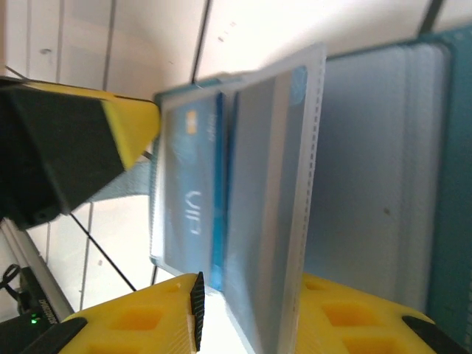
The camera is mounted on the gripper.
Right or left: which way to slide the gripper toward the holder at (450, 185)?
=> right
Give me the depth of the tilted whitish-grey credit card at (262, 192). I need it in cm.
=> 9.7 cm
Distance and direction, both horizontal and vertical, from the gripper's aim to the tilted whitish-grey credit card at (262, 192) (cm)?
=> right: 0.7 cm and up: 2.5 cm
